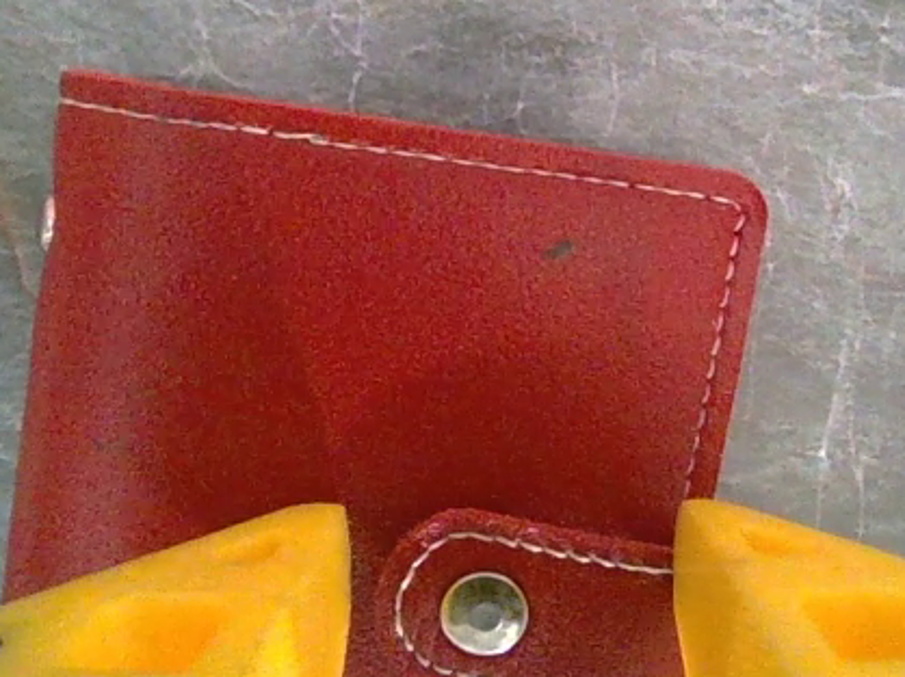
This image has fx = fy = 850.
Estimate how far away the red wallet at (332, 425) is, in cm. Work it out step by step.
True span ≈ 7.5 cm
Edge pixels: (30, 380), (715, 484)
Apparent span = √((715 - 30)² + (484 - 380)²) = 693 px
Depth = focal length × true span / apparent span = 850 × 7.5 / 693 = 9.2 cm
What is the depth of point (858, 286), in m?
0.11
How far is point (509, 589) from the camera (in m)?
0.09
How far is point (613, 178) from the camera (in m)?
0.09
